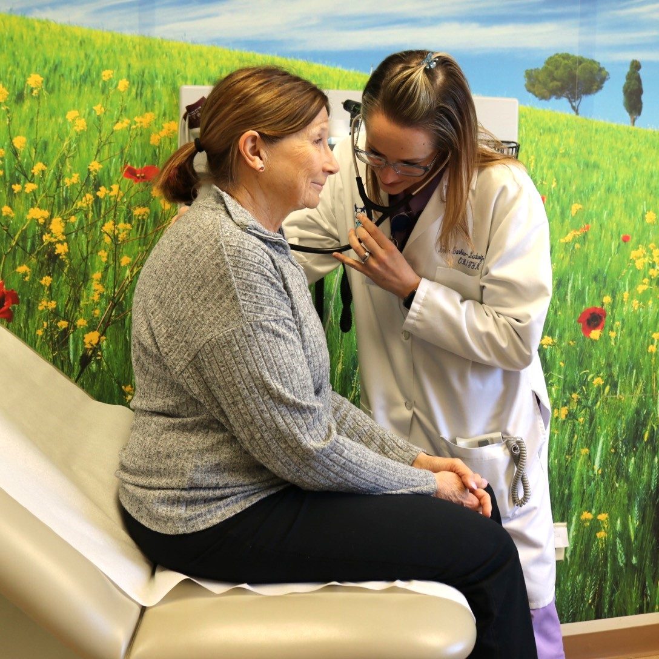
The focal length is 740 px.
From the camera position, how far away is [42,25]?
69.9 inches

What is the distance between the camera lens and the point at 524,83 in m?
2.16

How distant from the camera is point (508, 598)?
123 cm

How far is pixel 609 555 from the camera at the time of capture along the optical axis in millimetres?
2357

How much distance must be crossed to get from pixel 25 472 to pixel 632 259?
6.15 feet

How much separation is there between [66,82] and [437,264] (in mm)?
999

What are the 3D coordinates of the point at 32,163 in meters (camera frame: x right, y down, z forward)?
(-0.72, -0.40, 1.80)

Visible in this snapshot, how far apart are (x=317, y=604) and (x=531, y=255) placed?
818 millimetres

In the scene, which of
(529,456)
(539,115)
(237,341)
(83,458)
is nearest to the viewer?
(237,341)

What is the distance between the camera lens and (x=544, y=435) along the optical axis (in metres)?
1.67

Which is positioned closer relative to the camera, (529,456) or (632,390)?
(529,456)

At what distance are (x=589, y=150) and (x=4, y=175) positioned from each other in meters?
1.63

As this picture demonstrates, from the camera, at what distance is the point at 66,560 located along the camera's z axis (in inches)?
38.1

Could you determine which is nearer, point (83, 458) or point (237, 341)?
point (237, 341)

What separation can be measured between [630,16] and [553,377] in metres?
1.11

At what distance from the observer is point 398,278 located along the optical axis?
1.53 metres

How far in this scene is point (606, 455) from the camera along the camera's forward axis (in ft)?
7.63

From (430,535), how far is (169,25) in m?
1.38

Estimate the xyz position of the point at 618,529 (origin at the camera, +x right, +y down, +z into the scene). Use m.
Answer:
(0.92, 0.64, 2.36)

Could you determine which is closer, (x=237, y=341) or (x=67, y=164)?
(x=237, y=341)

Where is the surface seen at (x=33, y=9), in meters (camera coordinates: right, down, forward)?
(-0.70, -0.76, 1.77)

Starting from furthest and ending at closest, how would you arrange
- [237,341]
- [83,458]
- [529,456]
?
1. [529,456]
2. [83,458]
3. [237,341]

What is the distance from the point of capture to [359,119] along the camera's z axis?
5.13 ft
